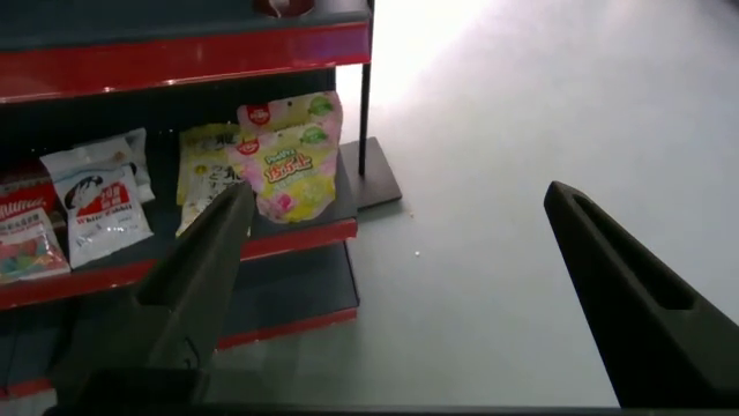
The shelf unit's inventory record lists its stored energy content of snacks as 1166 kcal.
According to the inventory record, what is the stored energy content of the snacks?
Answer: 1166 kcal
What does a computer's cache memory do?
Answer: It keeps frequently used data close to the processor so that it can be reached faster.
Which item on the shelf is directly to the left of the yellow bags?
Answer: The white bags with red labels
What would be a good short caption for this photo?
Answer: A robot gripper faces a dark, red-edged store shelf holding bags of candy beside a pale, shiny floor.
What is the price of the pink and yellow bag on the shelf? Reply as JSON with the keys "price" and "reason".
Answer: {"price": null, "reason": "The photo shows no price for the bag, so it can't be told."}
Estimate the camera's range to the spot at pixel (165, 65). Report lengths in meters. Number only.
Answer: 0.36
